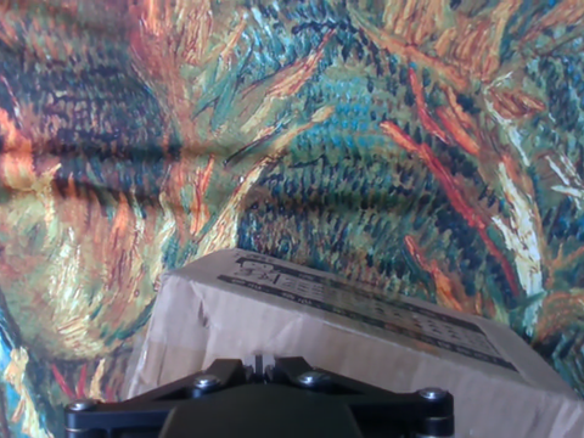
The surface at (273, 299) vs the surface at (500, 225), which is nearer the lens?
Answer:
the surface at (273, 299)
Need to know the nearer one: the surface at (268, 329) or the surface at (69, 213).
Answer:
the surface at (268, 329)
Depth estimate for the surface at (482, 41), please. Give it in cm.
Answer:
37.2 centimetres
